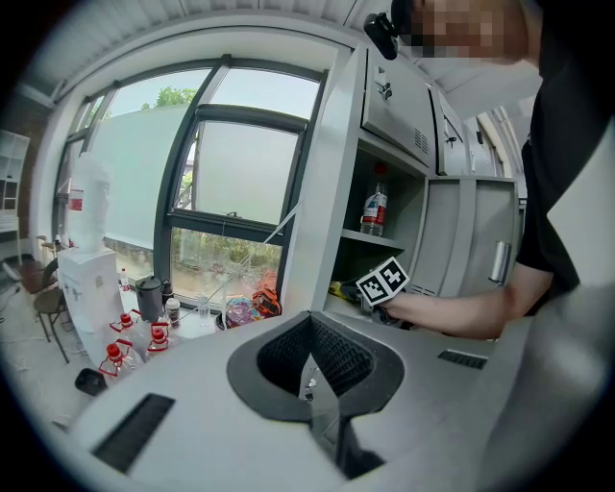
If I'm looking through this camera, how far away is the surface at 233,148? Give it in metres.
0.923 m
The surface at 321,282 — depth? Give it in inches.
12.0 in
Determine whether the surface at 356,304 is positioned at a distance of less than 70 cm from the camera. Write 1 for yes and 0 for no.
1
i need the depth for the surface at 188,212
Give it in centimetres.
86.7 cm
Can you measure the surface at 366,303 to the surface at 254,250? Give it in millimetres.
889 mm
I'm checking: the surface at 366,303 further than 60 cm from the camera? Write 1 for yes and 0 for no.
0
